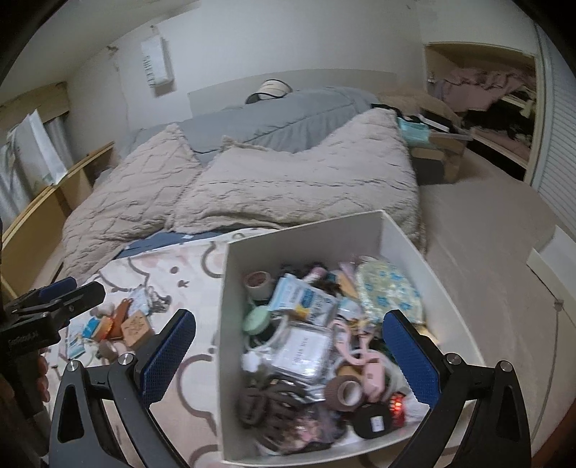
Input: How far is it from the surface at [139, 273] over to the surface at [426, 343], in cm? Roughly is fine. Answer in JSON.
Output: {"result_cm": 60}
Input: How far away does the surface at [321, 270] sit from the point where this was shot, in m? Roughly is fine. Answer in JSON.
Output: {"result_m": 0.36}
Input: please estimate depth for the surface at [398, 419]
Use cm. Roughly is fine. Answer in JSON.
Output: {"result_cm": 17}
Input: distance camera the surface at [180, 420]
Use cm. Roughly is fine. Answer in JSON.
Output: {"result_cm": 22}
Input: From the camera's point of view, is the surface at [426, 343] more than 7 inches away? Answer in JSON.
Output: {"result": false}
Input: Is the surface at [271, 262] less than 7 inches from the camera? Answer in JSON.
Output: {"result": false}
